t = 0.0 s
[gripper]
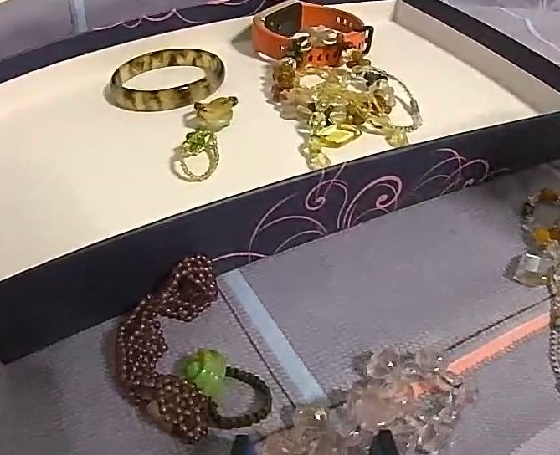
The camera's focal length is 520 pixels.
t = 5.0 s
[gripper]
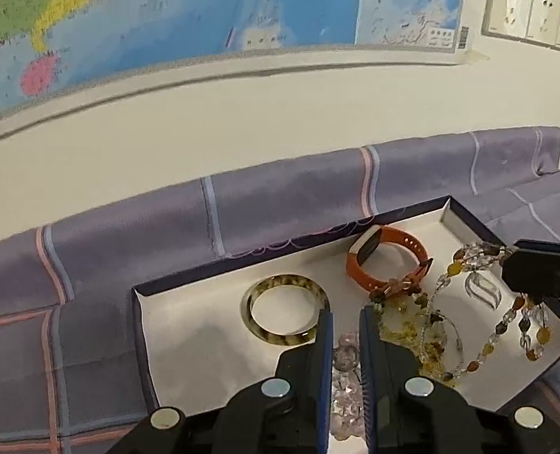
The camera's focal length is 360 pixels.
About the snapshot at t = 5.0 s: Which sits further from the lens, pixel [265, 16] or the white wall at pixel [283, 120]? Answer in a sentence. When the white wall at pixel [283, 120] and pixel [265, 16] are compared by camera distance, the farther is the white wall at pixel [283, 120].
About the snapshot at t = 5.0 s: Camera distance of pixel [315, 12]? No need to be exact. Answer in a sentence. The distance between the lens and pixel [315, 12] is 0.27 meters.
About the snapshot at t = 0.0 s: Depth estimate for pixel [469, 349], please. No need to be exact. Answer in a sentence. The camera sees pixel [469, 349] at a depth of 0.15 meters.
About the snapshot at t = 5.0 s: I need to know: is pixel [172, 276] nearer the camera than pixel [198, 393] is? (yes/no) No
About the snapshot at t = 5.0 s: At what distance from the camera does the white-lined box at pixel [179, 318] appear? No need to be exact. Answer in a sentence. The distance from the camera to the white-lined box at pixel [179, 318] comes out to 0.26 meters.
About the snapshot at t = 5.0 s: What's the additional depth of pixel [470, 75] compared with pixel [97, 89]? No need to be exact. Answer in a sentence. Along the depth axis, pixel [470, 75] lies beyond pixel [97, 89] by 0.12 meters.
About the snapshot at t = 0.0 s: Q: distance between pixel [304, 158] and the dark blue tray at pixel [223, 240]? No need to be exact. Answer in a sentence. Pixel [304, 158] and the dark blue tray at pixel [223, 240] sit about 0.07 meters from each other.
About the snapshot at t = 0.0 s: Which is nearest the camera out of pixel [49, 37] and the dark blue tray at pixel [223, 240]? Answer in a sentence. Of pixel [49, 37] and the dark blue tray at pixel [223, 240], nearest the camera position is the dark blue tray at pixel [223, 240].
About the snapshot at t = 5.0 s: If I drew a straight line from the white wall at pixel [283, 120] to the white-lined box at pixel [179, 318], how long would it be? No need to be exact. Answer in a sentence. A string stretched from the white wall at pixel [283, 120] to the white-lined box at pixel [179, 318] would measure 0.20 meters.
